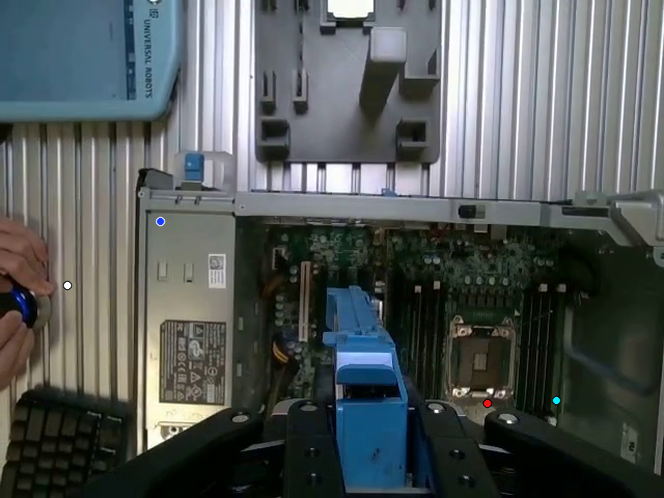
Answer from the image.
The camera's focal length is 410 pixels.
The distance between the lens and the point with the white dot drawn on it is forty-eight centimetres.
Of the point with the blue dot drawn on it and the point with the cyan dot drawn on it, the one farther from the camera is the point with the cyan dot drawn on it.
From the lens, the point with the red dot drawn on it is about forty-five centimetres away.
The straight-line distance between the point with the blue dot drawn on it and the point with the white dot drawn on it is twenty-seven centimetres.
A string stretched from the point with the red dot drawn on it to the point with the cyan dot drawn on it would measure eight centimetres.
